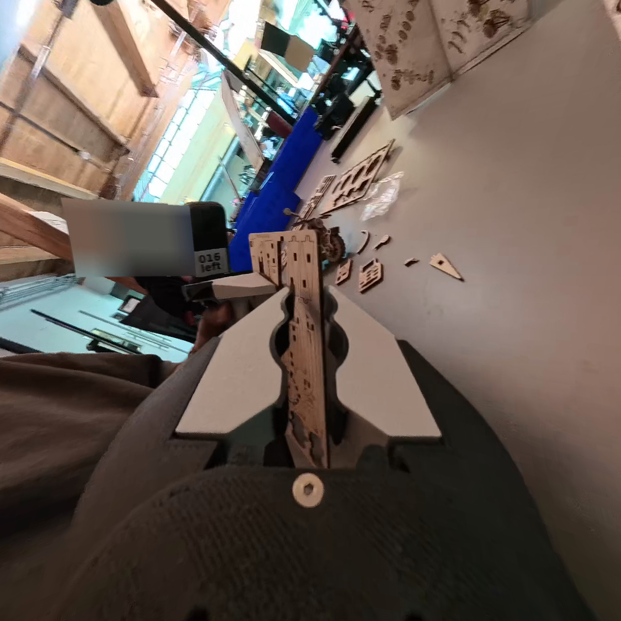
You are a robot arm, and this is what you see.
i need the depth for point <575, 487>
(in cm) 8.8
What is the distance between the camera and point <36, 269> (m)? 4.374
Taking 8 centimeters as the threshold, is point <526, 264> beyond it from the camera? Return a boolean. true
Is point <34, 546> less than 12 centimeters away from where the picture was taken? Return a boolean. false
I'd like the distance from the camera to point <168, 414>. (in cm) 6.8
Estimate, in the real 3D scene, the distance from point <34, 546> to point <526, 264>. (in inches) 14.2
